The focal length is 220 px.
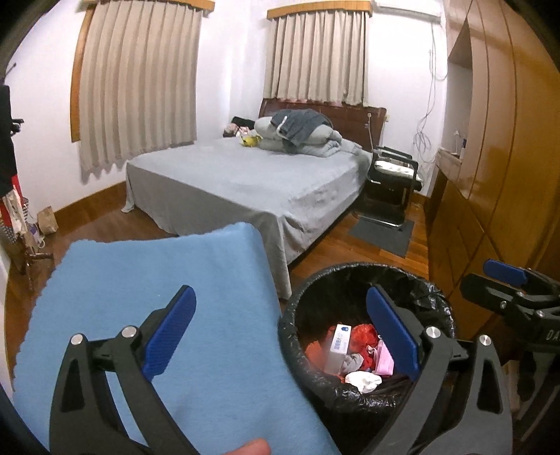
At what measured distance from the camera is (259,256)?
50.4 cm

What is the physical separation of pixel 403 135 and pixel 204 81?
2663mm

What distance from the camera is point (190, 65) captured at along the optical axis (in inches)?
76.57

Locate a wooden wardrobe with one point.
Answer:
[490, 175]

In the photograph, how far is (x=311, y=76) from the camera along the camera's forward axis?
7.281 ft

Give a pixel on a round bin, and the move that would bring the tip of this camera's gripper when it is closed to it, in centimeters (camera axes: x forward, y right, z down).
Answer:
[353, 271], offset (31.9, 15.9, 5.7)

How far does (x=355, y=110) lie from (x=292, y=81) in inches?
37.96

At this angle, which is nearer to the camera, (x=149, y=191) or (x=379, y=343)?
(x=379, y=343)

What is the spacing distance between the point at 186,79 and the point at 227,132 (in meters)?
1.10

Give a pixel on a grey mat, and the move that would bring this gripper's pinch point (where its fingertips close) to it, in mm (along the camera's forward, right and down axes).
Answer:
(382, 232), offset (1487, 825, -11)

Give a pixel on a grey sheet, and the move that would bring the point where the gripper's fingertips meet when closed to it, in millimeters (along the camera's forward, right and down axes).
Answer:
[251, 182], offset (905, -146, -267)

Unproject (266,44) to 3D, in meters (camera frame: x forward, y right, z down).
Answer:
(2.319, -0.218, -2.758)

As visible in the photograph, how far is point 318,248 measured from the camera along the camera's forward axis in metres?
1.40

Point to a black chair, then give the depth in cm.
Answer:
[392, 175], 151.1 cm

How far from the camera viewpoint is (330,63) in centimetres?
202.0

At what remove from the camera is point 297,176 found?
1175mm

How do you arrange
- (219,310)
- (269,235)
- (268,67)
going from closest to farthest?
1. (219,310)
2. (269,235)
3. (268,67)

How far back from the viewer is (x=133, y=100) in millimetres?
1594

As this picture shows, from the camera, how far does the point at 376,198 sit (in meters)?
2.13

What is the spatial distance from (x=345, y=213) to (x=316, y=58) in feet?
6.75

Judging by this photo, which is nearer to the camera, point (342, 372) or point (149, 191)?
point (342, 372)

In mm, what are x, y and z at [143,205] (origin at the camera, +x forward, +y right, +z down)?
(1584, -1201, -203)
